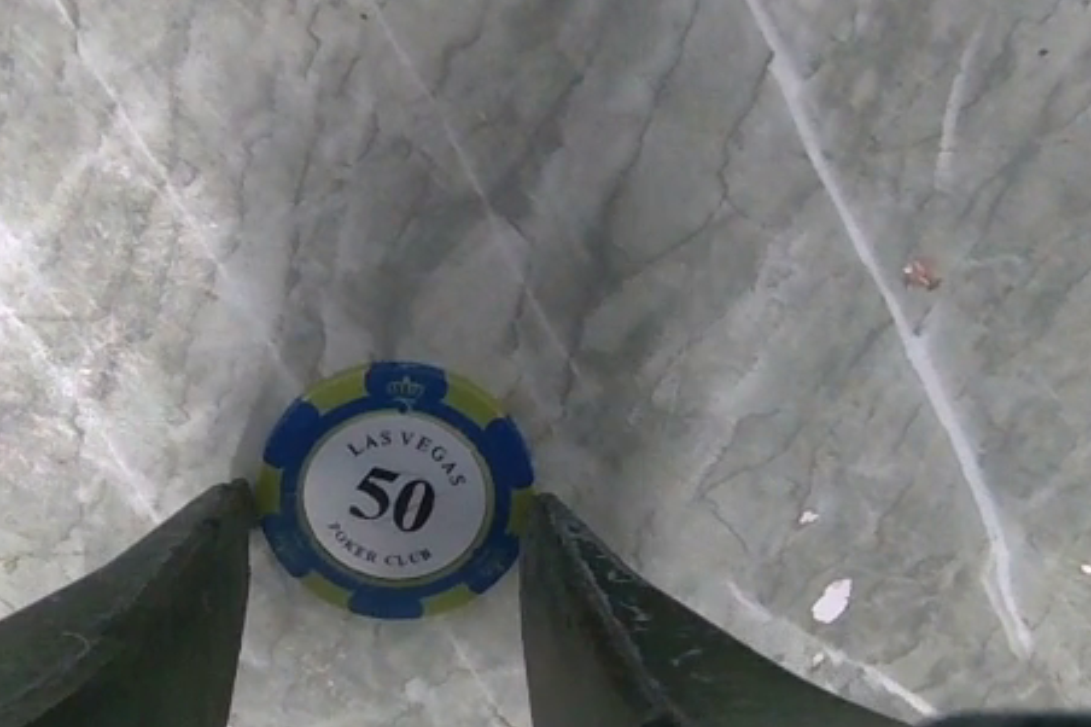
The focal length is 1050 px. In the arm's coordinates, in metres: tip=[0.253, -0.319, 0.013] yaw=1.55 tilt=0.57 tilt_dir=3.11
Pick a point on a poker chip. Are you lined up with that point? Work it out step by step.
Poker chip: pixel (397, 477)
Spot straight below the gripper: (384, 507)
Gap right in the image ~ 0.002 m
Gap up in the image ~ 0.005 m
Image right, in the arm's axes = (cos(yaw), sin(yaw)) = (cos(1.55), sin(1.55)) = (0.021, 1.000)
Image up, in the arm's axes = (-sin(yaw), cos(yaw)) = (-1.000, 0.021)
Move = gap right * image right + gap up * image up = 0.002 * (0.021, 1.000) + 0.005 * (-1.000, 0.021) = (-0.005, 0.002) m
Target = tip + move = (0.253, -0.319) + (-0.005, 0.002) = (0.248, -0.317) m
Length of the move = sqrt((-0.005)**2 + 0.002**2) = 0.005 m
Lined up (within 0.02 m)? 0.005 < 0.02, so yes
